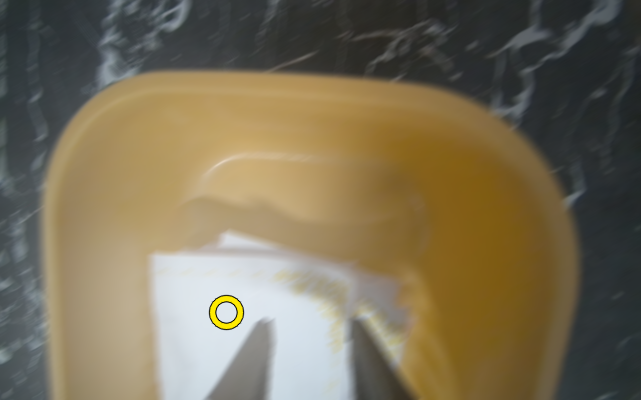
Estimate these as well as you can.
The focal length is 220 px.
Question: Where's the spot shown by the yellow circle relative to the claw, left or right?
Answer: Left for the spot shown by the yellow circle.

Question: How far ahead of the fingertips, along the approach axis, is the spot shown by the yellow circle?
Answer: Close to 1.4 centimeters.

